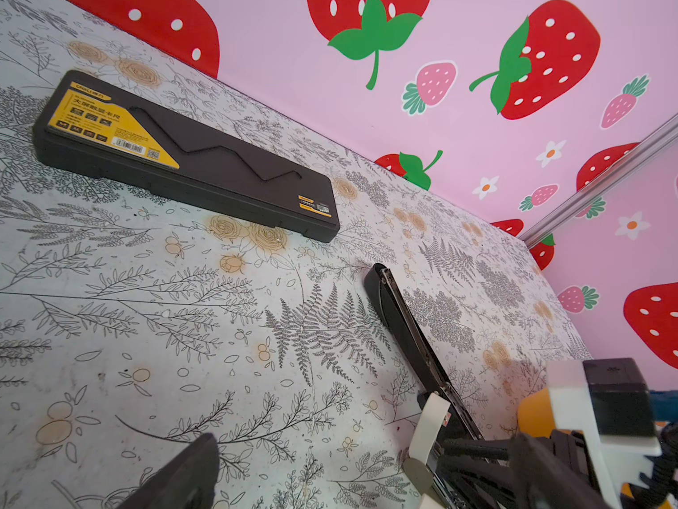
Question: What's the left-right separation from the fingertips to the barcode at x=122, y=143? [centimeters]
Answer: It's 19.0 centimeters left.

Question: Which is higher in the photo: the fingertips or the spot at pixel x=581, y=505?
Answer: In the photo, the fingertips appear higher than the spot at pixel x=581, y=505.

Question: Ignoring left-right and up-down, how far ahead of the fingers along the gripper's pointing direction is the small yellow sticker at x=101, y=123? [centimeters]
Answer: 20.3 centimeters or so.

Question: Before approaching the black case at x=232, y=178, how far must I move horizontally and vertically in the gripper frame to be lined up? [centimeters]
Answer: The alignment correction needed for the black case at x=232, y=178 in the gripper frame is 12.6 centimeters left and 3.9 centimeters up.

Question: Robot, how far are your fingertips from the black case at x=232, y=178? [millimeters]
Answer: 271 millimeters in a straight line.

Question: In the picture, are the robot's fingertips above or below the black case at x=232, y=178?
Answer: The robot's fingertips appear below the black case at x=232, y=178 in the picture.

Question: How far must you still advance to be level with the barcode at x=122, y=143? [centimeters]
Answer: The barcode at x=122, y=143 is 19.7 centimeters ahead.

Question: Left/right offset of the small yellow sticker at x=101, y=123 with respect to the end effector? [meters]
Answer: Roughly 0.206 meters left for the small yellow sticker at x=101, y=123.

